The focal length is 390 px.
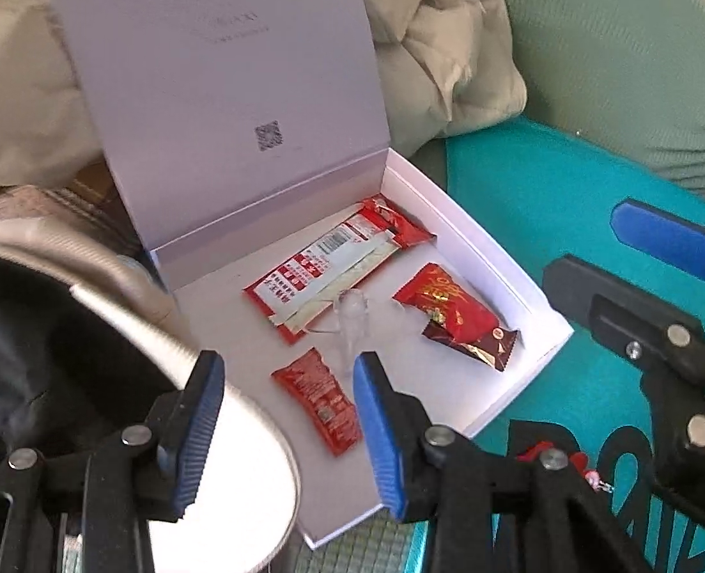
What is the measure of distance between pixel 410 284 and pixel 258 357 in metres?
0.128

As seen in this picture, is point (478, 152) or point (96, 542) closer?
point (96, 542)

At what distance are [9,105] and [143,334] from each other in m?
0.157

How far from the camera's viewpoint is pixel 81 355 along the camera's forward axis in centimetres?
15.0

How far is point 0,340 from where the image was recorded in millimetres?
126

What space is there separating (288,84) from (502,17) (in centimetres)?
33.5

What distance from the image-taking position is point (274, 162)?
271mm

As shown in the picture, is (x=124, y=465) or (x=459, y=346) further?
(x=459, y=346)

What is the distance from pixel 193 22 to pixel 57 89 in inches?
3.81

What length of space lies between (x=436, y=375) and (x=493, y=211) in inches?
7.25

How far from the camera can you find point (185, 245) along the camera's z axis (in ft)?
0.849

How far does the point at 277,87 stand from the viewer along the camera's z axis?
24.7cm

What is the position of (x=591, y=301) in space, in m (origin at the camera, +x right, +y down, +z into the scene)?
(0.065, 0.005, 0.092)

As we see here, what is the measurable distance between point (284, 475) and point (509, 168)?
39.2cm

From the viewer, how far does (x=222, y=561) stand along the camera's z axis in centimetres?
15.2

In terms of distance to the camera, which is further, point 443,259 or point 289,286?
point 443,259

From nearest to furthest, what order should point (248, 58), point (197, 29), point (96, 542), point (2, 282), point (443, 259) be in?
point (96, 542) < point (2, 282) < point (197, 29) < point (248, 58) < point (443, 259)

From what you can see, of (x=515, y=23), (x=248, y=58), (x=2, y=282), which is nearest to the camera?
(x=2, y=282)

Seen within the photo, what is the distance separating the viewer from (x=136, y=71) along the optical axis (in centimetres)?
18.9

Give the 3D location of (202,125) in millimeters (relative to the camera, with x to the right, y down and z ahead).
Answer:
(-96, -105, 229)

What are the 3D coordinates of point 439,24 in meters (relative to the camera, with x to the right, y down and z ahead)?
(0.098, -0.259, 0.329)

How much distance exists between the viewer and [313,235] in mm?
323

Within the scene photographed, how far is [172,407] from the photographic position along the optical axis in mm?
80
